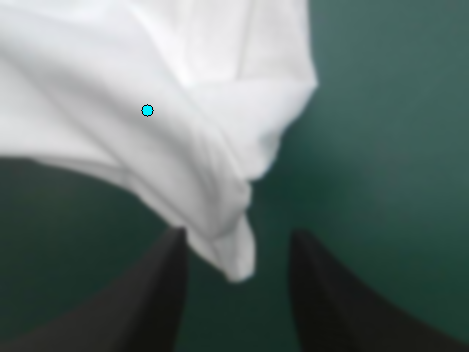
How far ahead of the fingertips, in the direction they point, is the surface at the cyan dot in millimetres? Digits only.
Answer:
60
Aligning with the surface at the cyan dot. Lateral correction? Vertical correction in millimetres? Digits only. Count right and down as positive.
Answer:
(-41, -35)
